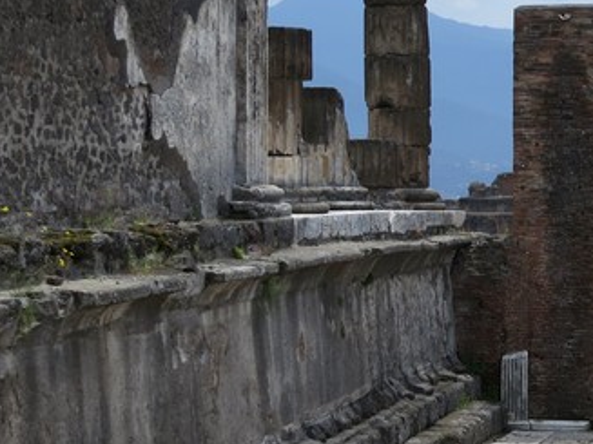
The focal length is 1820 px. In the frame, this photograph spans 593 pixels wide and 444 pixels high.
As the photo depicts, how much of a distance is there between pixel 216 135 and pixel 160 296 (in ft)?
7.11

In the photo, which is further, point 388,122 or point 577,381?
point 388,122

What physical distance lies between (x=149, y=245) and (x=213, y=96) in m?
1.87

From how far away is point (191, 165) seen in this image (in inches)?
380

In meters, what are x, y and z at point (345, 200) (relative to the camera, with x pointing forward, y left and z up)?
(14.89, -0.40, 0.18)

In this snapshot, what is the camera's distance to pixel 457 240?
14943mm

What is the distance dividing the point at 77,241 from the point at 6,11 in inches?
38.0

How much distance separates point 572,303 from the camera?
15.1 m

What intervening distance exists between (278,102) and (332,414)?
4.39 m

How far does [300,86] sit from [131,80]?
6.41 m

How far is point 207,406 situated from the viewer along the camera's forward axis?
8.79 metres

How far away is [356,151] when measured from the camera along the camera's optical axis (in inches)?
666

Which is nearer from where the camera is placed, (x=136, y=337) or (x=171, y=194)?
(x=136, y=337)

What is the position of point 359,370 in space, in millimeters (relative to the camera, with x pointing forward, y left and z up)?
(11865, -414, -973)

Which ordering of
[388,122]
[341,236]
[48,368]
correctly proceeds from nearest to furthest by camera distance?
[48,368]
[341,236]
[388,122]

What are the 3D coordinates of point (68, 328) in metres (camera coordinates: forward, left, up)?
(7.16, 0.89, -0.42)

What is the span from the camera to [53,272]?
722cm

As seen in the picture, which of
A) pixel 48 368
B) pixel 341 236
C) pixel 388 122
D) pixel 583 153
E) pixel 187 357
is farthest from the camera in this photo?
pixel 388 122

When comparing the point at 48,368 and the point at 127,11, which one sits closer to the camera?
the point at 48,368

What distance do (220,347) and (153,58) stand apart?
1.46m

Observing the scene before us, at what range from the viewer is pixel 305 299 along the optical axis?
10.7 m

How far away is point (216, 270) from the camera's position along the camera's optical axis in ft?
28.6

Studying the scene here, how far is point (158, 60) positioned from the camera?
9089 mm
